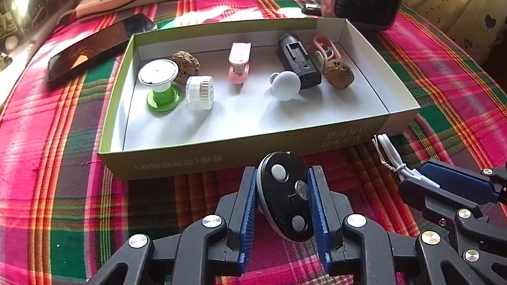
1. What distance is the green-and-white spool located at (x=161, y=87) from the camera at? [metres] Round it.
about 0.18 metres
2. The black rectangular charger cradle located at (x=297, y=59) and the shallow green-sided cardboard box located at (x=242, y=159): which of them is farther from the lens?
the black rectangular charger cradle
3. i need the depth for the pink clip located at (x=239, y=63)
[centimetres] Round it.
about 20 centimetres
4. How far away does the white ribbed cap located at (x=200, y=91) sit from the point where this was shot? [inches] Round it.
about 7 inches
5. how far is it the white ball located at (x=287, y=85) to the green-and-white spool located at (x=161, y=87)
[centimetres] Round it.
about 10 centimetres
